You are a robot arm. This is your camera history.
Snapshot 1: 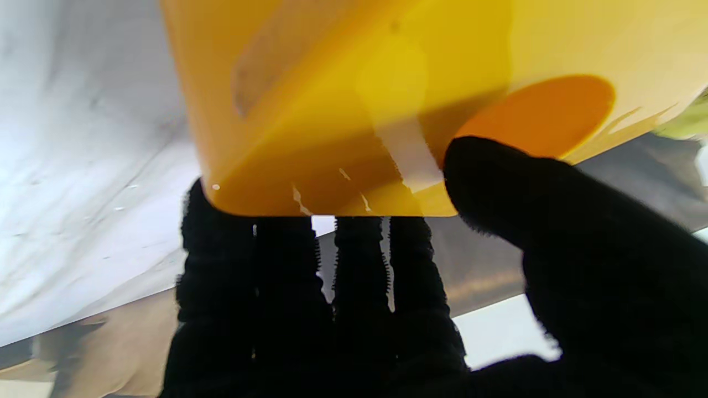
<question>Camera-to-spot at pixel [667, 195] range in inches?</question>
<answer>19.8</answer>
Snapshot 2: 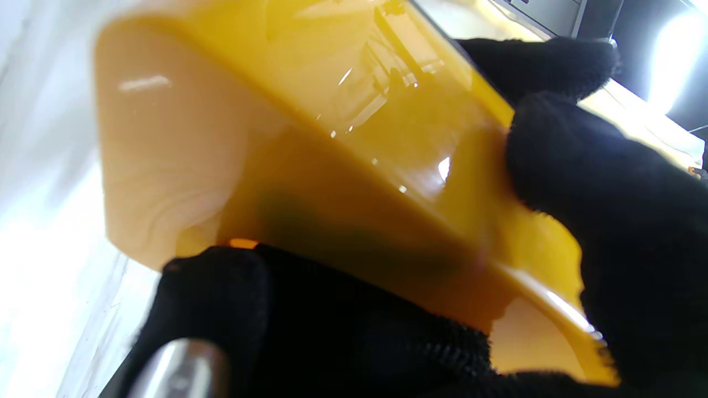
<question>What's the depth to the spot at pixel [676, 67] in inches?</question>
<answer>86.0</answer>
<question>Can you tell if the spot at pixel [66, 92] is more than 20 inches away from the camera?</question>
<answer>No</answer>
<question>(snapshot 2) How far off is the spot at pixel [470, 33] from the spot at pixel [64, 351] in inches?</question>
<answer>42.9</answer>
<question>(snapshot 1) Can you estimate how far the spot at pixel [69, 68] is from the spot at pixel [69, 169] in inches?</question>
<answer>2.7</answer>
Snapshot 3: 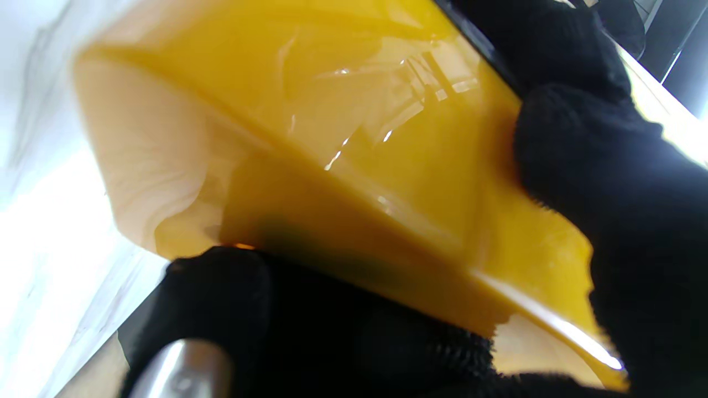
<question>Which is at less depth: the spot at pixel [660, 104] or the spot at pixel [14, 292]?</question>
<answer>spot at pixel [14, 292]</answer>
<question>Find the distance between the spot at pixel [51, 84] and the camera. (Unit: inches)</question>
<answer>6.4</answer>
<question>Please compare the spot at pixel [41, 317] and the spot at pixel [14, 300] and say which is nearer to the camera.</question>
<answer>spot at pixel [14, 300]</answer>
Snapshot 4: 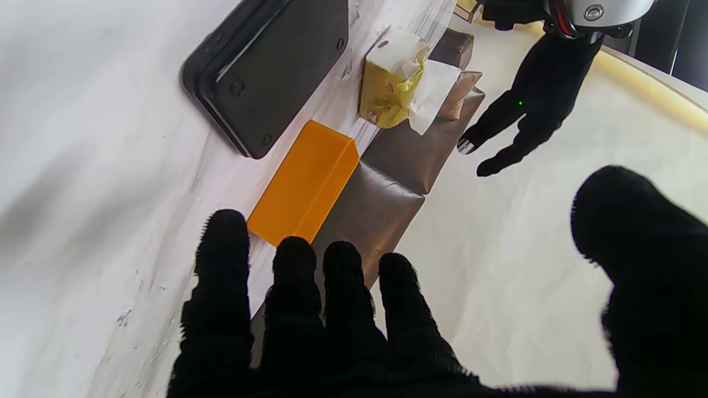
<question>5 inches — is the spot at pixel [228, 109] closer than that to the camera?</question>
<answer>No</answer>
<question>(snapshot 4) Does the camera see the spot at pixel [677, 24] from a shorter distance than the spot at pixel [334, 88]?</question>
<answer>No</answer>
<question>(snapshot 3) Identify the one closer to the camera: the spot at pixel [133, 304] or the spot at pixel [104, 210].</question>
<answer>spot at pixel [104, 210]</answer>
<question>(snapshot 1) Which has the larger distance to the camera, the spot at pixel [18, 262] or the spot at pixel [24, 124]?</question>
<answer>spot at pixel [18, 262]</answer>
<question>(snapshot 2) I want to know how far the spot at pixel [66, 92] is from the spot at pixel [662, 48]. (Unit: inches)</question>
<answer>132.1</answer>
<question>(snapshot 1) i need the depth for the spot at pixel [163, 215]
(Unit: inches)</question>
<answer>8.9</answer>
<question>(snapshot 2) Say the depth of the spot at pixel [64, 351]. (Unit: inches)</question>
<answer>13.4</answer>
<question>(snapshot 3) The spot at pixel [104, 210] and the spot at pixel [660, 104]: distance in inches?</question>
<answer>51.2</answer>
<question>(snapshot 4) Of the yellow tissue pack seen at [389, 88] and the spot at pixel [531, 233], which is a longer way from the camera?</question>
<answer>spot at pixel [531, 233]</answer>
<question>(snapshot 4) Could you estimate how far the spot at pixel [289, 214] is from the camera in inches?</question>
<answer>13.9</answer>
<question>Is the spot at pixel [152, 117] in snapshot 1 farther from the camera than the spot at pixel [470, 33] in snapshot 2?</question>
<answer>No</answer>
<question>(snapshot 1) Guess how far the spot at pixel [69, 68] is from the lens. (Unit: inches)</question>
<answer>3.9</answer>
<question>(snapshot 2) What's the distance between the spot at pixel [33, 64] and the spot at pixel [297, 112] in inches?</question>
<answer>7.5</answer>
